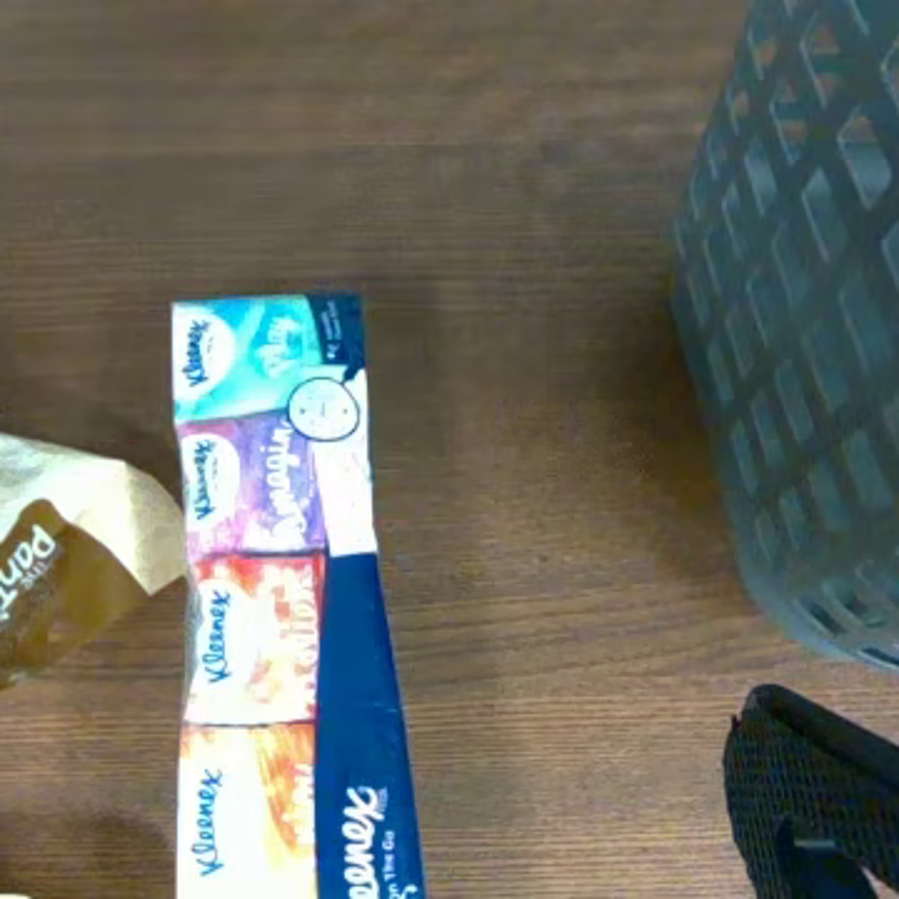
Which way to the crinkled packet @ (298,820) from the tool tip, left or right?
left
how far do I still have to push forward to be even with the crinkled packet @ (298,820)
about 9.7 centimeters
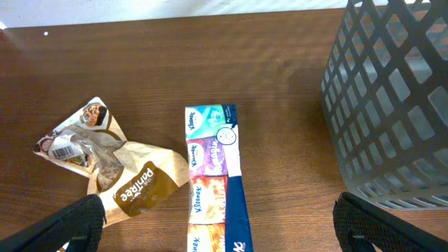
Which way to the crinkled packet @ (136,171) from the tool tip, left or right?
left
how far do I still have to push forward to be even with the crinkled packet @ (136,171)
about 17.1 centimeters
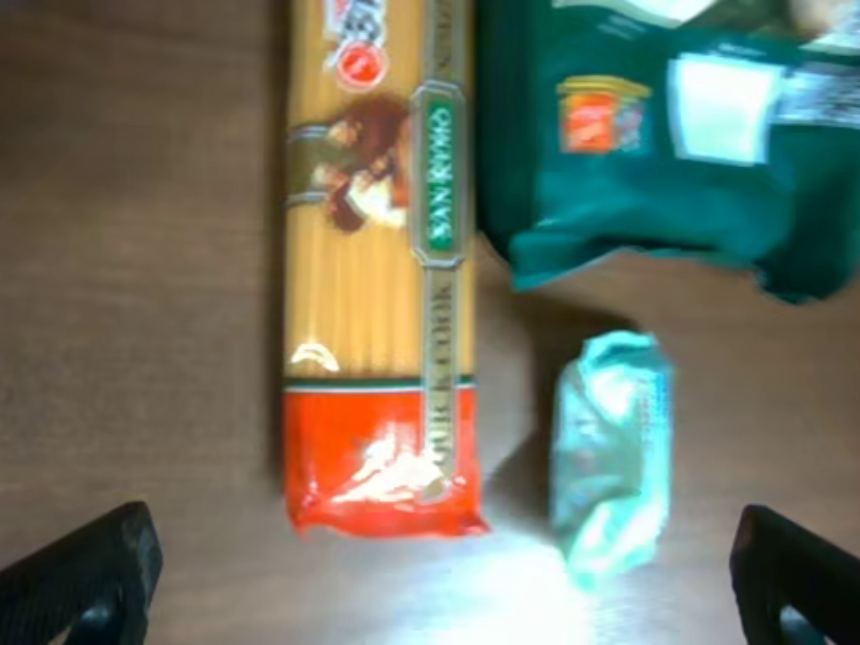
Which way to the teal packet @ (688,117) from the tool tip, left or right?
right
how far do I still have to push forward to be even with the teal packet @ (688,117)
about 20.1 centimeters
